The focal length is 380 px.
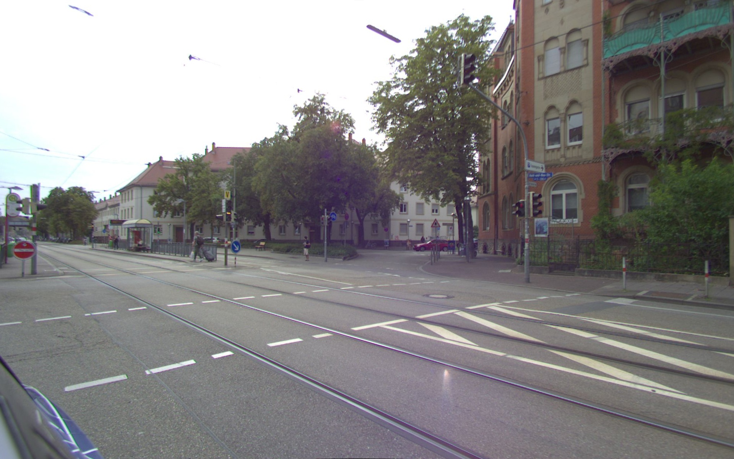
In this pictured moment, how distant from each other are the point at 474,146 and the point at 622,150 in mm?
6641

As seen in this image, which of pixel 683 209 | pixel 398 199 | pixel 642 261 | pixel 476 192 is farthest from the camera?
pixel 398 199

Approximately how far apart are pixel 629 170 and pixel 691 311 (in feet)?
40.3

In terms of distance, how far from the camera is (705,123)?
14.5 m

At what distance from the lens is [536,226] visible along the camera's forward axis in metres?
19.2

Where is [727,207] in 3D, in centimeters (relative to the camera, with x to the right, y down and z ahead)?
(1106, -60, 1152)

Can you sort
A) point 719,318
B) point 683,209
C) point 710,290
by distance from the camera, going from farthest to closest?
point 683,209
point 710,290
point 719,318

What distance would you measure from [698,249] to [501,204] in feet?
62.0

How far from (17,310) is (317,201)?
22.1 metres

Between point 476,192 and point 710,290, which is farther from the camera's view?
point 476,192

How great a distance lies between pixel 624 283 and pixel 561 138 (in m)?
10.4

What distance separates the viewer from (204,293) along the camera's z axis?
10.2m

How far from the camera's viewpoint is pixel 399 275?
54.4ft

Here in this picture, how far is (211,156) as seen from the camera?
72.4 meters

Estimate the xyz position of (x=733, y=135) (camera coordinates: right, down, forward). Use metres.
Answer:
(13.69, -3.29, 14.03)

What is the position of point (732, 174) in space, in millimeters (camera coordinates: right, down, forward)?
(13261, -1847, 13633)

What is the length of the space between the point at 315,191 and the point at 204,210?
94.2ft

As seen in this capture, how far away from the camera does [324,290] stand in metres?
10.6

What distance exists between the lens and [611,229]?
1629cm

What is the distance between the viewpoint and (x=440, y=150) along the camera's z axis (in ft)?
69.4

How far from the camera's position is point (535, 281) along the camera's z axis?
13466 millimetres

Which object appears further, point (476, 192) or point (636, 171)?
point (476, 192)

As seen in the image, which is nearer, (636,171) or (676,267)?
(676,267)
